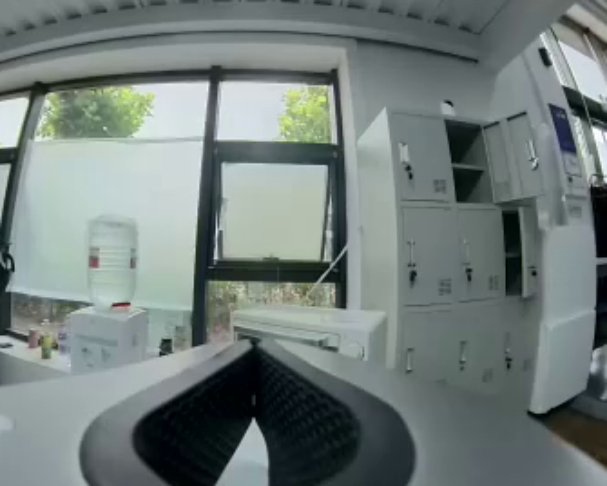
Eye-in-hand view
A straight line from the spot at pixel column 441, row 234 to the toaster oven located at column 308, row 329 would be 0.78 metres long.
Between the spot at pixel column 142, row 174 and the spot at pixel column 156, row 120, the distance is 0.43 metres.
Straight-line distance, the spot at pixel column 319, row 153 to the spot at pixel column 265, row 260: 0.82 metres.
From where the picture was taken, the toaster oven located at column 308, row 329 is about 0.70 metres away.
